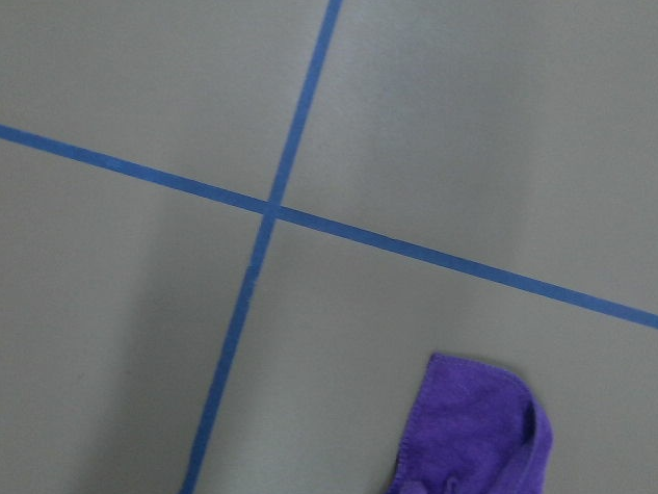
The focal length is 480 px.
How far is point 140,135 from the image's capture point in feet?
1.157

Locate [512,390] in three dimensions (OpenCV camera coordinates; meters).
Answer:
(0.127, 0.099, 0.333)

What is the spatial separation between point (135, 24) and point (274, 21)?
0.105 meters

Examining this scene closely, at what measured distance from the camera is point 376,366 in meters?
0.339

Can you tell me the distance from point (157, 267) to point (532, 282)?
0.270 metres

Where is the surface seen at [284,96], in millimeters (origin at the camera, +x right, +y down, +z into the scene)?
(-33, -113, 360)

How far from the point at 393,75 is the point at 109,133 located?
21.5 cm

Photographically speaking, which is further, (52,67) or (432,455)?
(52,67)

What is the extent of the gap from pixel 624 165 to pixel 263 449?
33.7 centimetres

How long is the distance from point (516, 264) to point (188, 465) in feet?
0.884

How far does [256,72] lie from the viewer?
361 mm

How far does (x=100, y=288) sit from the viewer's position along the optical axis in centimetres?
33.8

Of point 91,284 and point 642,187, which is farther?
point 642,187

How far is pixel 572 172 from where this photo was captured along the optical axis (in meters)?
0.361

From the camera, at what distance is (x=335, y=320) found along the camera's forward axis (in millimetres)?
342

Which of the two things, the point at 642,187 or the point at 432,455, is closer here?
the point at 432,455

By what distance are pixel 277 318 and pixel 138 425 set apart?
0.118m

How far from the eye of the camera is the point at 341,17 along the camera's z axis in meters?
0.369

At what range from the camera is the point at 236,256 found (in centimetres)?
34.4

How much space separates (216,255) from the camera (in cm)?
34.4

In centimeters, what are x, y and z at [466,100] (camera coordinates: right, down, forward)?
(10.4, -11.1, 36.4)
